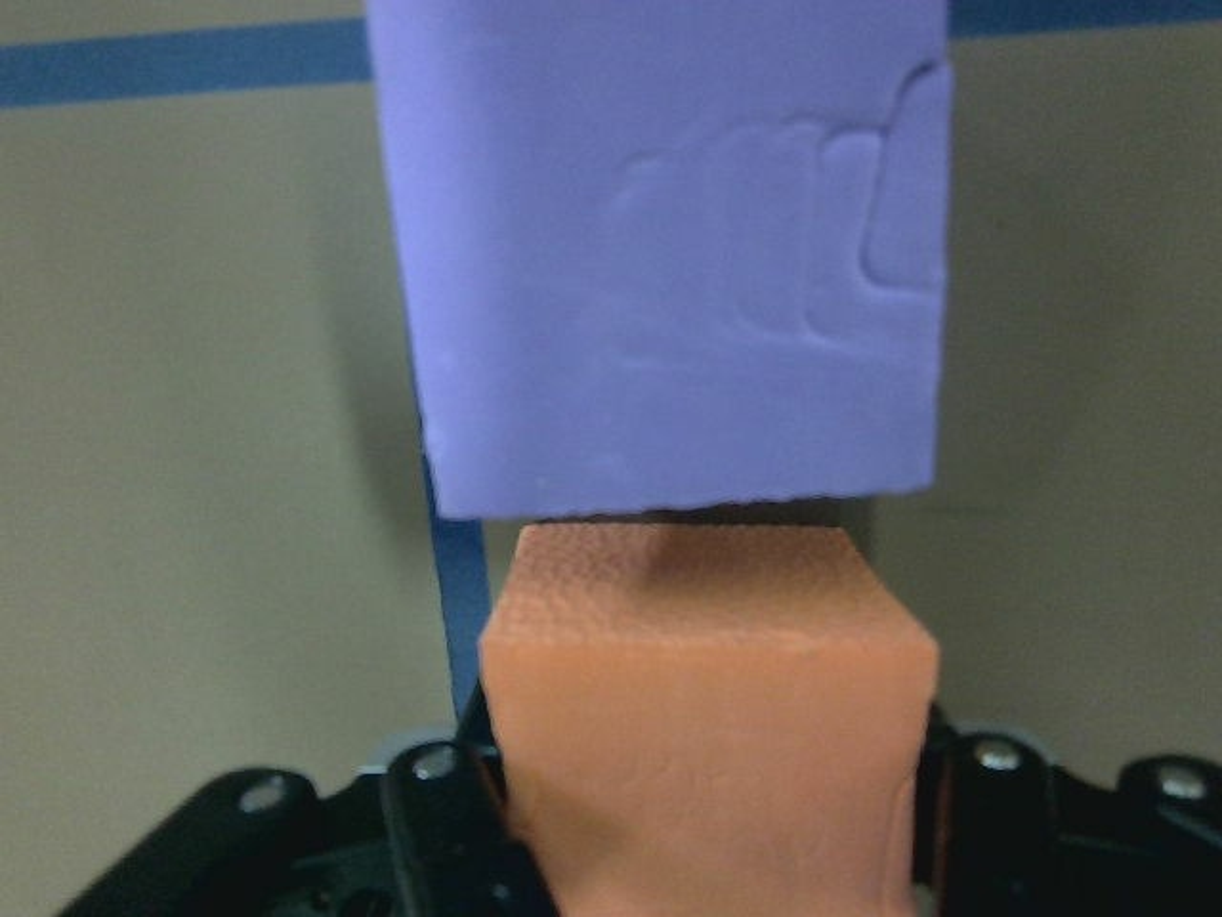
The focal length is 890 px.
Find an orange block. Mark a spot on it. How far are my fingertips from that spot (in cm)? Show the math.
Where the fingertips would meet: pixel (691, 672), depth ≈ 15.9 cm
Orange block: pixel (711, 692), depth ≈ 11.7 cm
Forward = object depth − fingertip depth = 11.7 − 15.9 = -4.2 cm
Right of the fingertips ≈ 0.0 cm
Down from the fingertips ≈ -0.8 cm
Straight-line distance = √(forward² + right² + down²) = √((-4.2)² + 0.0² + (-0.8)²) = 4.3 cm
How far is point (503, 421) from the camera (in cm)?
10.1
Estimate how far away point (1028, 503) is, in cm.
16.5
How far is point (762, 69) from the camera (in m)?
0.091
